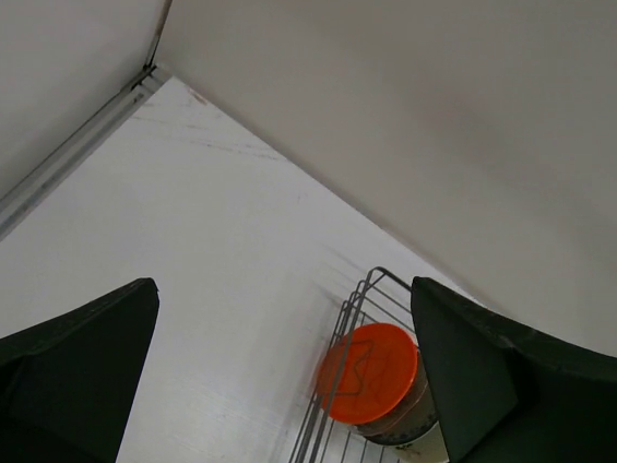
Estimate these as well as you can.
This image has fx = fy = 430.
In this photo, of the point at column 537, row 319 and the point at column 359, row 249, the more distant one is the point at column 537, row 319.
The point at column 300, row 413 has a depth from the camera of 58 cm.
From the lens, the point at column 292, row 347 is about 62 cm away.
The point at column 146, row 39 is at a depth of 67 cm.
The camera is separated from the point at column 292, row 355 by 61 cm.
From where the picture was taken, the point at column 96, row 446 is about 10 cm away.
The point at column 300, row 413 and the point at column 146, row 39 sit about 61 cm from each other.
